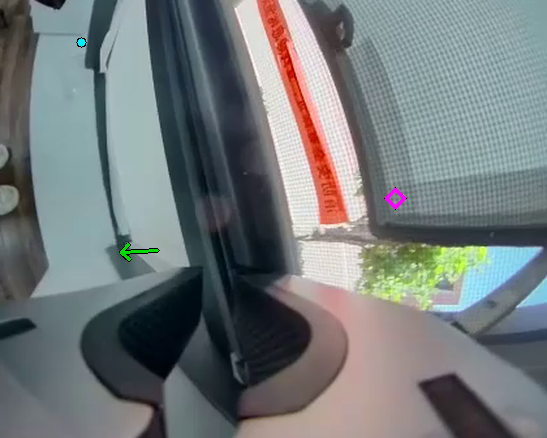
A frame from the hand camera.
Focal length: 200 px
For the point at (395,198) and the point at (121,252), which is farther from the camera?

the point at (121,252)

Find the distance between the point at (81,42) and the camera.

around 38.6 cm

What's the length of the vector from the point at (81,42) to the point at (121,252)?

around 104.6 cm

